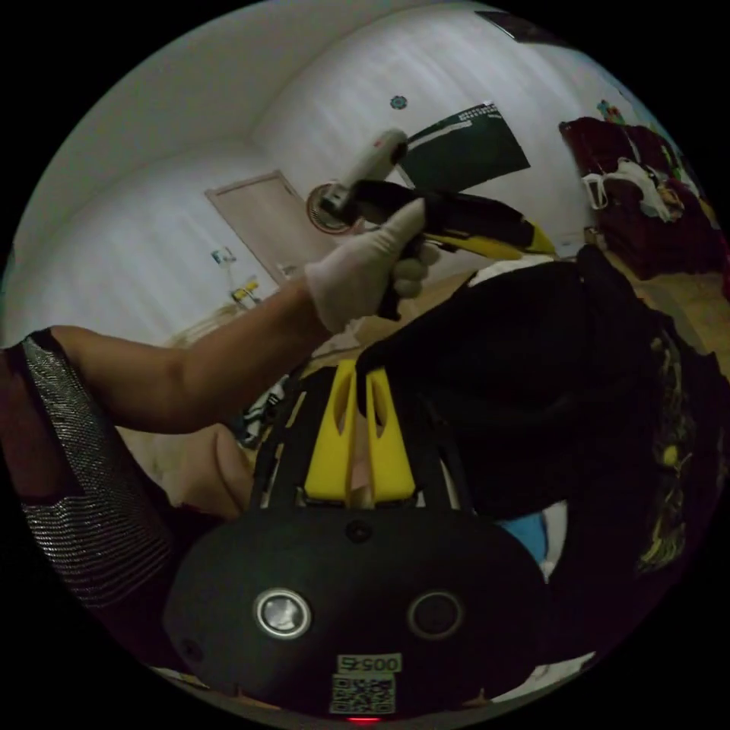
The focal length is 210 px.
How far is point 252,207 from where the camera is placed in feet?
7.61

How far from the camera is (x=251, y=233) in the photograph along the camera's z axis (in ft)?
7.75

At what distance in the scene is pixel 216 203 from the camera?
1947 mm

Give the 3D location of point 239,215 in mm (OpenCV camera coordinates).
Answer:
(-1774, -2170, 2212)

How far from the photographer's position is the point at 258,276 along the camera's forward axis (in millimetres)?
2488

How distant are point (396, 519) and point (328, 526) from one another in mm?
18

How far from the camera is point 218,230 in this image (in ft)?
6.72

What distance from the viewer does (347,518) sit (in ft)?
0.16

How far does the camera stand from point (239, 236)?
7.400ft

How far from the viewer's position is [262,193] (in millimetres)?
2395

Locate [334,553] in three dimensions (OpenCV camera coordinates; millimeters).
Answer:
(-8, 44, 40)

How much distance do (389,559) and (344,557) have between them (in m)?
0.01

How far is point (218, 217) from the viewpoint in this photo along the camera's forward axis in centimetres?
201.3

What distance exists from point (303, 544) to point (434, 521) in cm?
3.4

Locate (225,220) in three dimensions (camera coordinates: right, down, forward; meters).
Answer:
(-1.908, -2.035, 2.086)

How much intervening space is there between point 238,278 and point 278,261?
65.2 centimetres
